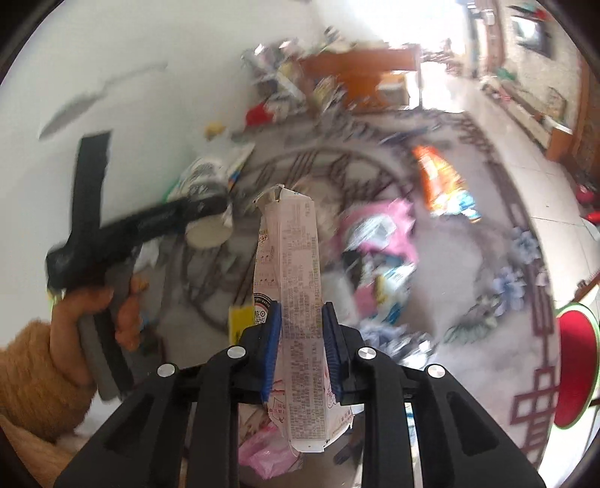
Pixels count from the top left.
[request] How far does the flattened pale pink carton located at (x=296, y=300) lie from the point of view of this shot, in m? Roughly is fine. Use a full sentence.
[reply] Measured from the camera, the flattened pale pink carton located at (x=296, y=300) is 0.12 m away.
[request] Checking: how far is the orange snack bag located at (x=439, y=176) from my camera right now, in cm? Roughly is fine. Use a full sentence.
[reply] The camera sees the orange snack bag located at (x=439, y=176) at a depth of 27 cm.
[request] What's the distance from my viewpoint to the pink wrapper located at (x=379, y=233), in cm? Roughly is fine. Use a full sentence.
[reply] Measured from the camera, the pink wrapper located at (x=379, y=233) is 24 cm away.
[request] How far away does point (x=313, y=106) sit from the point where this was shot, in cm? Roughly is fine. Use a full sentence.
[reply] Point (x=313, y=106) sits 66 cm from the camera.
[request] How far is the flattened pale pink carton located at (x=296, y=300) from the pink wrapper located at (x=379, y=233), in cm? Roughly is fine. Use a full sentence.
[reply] The direct distance between the flattened pale pink carton located at (x=296, y=300) and the pink wrapper located at (x=379, y=233) works out to 15 cm.
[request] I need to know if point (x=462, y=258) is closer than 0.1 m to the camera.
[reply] nope
